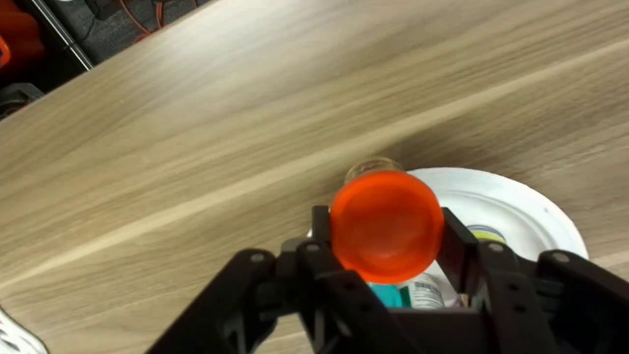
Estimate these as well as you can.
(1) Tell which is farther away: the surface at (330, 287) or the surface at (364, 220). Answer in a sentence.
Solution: Seen from the camera, of the surface at (330, 287) and the surface at (364, 220) the further one is the surface at (364, 220).
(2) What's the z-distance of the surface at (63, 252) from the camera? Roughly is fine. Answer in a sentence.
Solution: From the lens, the surface at (63, 252) is about 334 millimeters away.
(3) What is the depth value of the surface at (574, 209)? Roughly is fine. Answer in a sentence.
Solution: The z-distance from the camera to the surface at (574, 209) is 262 millimeters.
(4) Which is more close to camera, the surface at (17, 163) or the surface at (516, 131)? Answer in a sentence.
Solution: The nearer to the camera, of the surface at (17, 163) and the surface at (516, 131), is the surface at (516, 131).
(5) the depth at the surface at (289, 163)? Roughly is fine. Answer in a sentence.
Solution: Along the camera's viewing axis, the surface at (289, 163) is 271 millimeters out.
